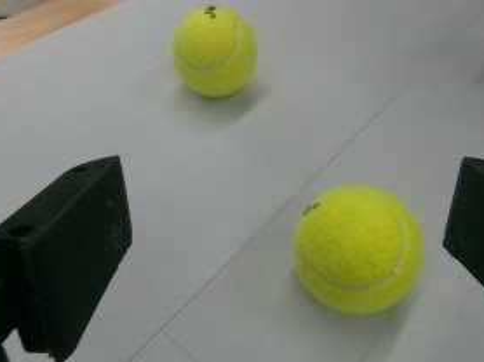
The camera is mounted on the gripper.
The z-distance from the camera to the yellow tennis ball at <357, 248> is 170 mm.
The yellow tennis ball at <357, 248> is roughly 61 mm across.
